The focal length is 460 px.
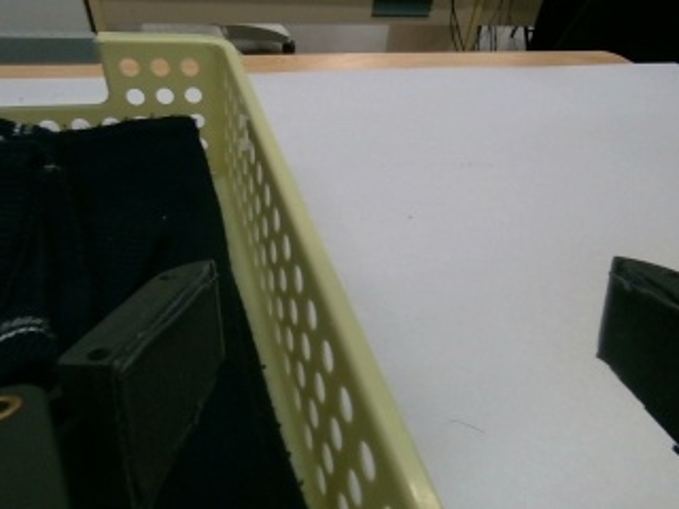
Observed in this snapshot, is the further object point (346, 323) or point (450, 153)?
point (450, 153)

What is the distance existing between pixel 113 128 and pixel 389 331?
0.581 feet

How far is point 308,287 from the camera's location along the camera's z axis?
0.452ft

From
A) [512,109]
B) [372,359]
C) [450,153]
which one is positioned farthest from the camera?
[512,109]

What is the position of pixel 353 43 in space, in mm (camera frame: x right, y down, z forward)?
(66, -984, 2140)

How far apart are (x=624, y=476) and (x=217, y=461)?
0.159m

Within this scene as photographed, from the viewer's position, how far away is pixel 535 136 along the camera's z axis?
386 mm

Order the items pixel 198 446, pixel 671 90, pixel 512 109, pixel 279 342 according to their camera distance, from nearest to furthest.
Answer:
pixel 198 446 → pixel 279 342 → pixel 512 109 → pixel 671 90

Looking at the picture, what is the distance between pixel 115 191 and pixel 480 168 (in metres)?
0.244

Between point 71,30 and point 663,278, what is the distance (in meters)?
1.452

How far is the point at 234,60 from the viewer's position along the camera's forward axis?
233 millimetres

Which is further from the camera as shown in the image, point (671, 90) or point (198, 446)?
point (671, 90)

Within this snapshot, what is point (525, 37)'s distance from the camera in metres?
1.653

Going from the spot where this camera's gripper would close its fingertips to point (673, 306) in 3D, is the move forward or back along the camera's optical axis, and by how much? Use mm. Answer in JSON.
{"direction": "back", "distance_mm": 41}

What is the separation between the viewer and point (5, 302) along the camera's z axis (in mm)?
161

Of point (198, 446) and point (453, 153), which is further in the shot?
point (453, 153)

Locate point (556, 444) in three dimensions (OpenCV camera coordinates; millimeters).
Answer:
(91, 79, 187)

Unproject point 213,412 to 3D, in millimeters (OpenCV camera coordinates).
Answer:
(-42, 53, 156)

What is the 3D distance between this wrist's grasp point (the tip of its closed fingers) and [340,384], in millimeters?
30

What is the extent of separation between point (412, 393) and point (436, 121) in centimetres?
26.1

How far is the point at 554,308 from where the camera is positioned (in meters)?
0.243

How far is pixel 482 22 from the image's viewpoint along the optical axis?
1566 mm

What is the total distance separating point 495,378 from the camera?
208 mm

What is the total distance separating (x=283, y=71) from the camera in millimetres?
474

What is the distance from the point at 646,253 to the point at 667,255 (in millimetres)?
15

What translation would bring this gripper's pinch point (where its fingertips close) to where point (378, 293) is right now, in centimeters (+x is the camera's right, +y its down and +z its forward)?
(0.6, 1.3, 12.7)

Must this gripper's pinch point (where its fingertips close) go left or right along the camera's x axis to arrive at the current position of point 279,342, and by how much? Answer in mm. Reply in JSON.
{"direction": "left", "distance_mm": 40}
